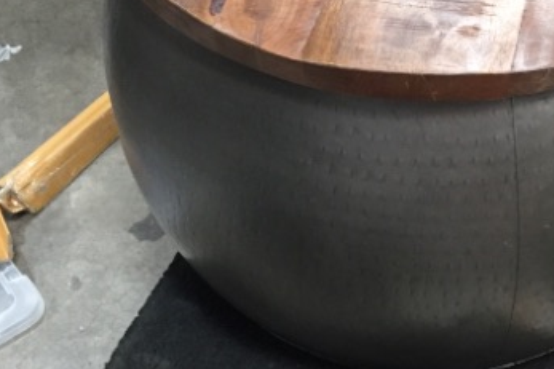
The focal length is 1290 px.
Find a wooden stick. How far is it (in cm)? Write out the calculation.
Pixel: (58, 160)
Endpoints: (3, 210), (110, 112)
Size in the image = sqrt((110 - 3)^2 + (210 - 112)^2) = 145 px
Physical size ≈ 17.2 cm
Depth = focal length * physical size / size in the image = 1290 * 17.2 / 145 = 153.0 cm
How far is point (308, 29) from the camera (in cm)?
93.6
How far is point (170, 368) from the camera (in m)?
1.201
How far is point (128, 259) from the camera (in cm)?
147.5
